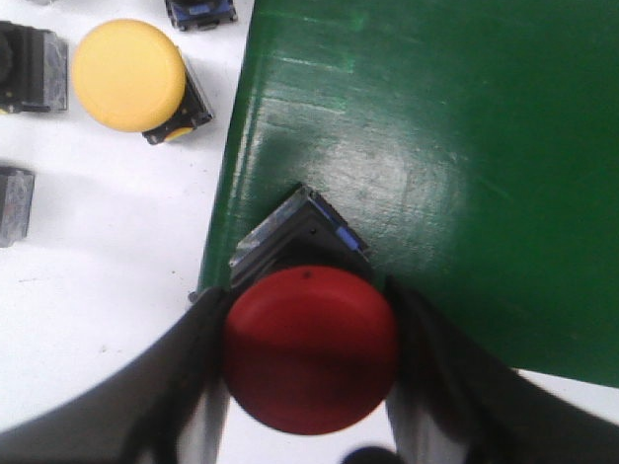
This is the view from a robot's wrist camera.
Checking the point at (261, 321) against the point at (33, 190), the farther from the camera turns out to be the point at (33, 190).
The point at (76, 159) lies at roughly 239 millimetres from the camera.
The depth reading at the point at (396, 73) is 174 millimetres.
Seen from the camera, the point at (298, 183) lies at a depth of 178 millimetres.
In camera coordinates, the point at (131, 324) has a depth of 253 millimetres.
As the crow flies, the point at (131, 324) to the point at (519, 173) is 197 millimetres.
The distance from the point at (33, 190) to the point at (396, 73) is 185 millimetres.
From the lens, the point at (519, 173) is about 181 millimetres away.
